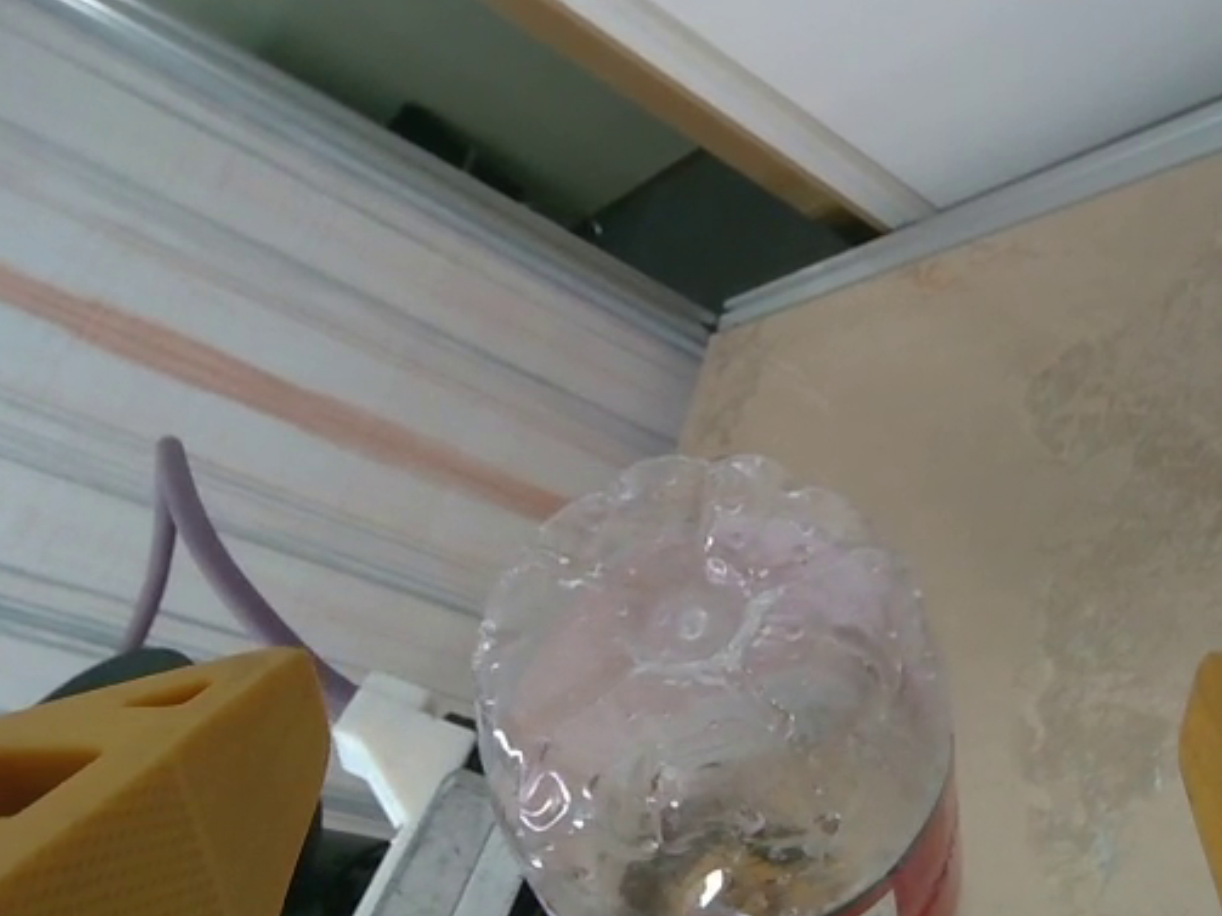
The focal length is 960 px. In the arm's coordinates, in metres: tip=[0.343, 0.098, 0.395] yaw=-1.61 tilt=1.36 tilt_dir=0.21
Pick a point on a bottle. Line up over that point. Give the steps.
Bottle: pixel (715, 708)
Going straight down, the gripper lands at: (816, 718)
Gap right in the picture: about -0.008 m
Gap up in the picture: about 0.002 m
Picture right, in the arm's axes = (cos(yaw), sin(yaw)) = (cos(-1.61), sin(-1.61)) = (-0.039, -0.999)
Picture up, in the arm's axes = (-sin(yaw), cos(yaw)) = (0.999, -0.039)
Move = gap right * picture right + gap up * picture up = -0.008 * (-0.039, -0.999) + 0.002 * (0.999, -0.039) = (0.002, 0.008) m
Goal = tip + move = (0.343, 0.098) + (0.002, 0.008) = (0.345, 0.106) m
Distance to move = sqrt(0.002^2 + 0.008^2) = 0.008 m
Lined up before the move (within 0.02 m)? 0.008 < 0.02, so yes
